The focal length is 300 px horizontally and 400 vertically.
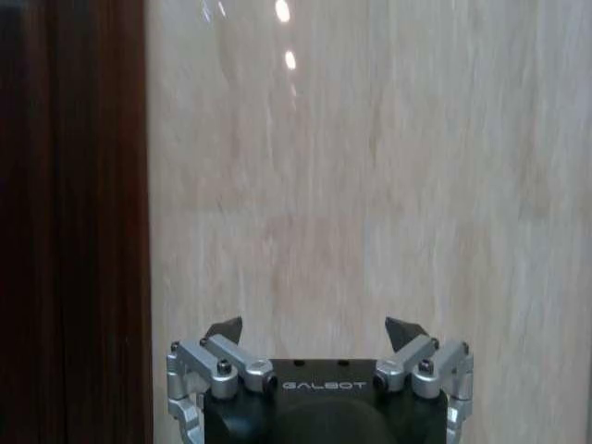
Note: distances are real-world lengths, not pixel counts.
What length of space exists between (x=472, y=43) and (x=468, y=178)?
109 mm

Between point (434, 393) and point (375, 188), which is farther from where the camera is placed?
point (375, 188)

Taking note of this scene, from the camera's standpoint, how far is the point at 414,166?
32.9cm

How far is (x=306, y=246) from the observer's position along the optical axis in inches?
13.03

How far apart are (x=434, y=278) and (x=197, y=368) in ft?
0.912

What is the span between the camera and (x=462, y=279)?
13.12 inches

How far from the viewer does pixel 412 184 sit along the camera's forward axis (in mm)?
329

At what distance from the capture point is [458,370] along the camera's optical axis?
0.154m

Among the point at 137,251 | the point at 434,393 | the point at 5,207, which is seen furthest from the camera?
the point at 5,207

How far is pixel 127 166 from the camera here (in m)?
0.308

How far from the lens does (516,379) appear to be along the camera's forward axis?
33.8 cm

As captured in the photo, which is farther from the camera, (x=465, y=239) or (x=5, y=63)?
(x=5, y=63)

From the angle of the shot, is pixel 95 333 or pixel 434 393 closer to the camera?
pixel 434 393

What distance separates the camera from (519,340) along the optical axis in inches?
13.23

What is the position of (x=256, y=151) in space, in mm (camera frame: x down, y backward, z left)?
(-60, -327, 48)

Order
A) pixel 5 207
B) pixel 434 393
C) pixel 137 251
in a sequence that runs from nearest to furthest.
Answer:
pixel 434 393, pixel 137 251, pixel 5 207

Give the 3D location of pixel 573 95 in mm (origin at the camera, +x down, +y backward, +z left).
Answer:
(-105, -327, -297)

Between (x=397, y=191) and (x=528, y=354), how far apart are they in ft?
0.673

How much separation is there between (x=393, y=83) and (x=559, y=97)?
0.182m

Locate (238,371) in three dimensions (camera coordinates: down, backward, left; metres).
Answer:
(0.048, -0.131, 0.027)

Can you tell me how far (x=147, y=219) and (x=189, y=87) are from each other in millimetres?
117

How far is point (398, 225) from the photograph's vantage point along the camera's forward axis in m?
0.331

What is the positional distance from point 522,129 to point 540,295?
14.1 centimetres
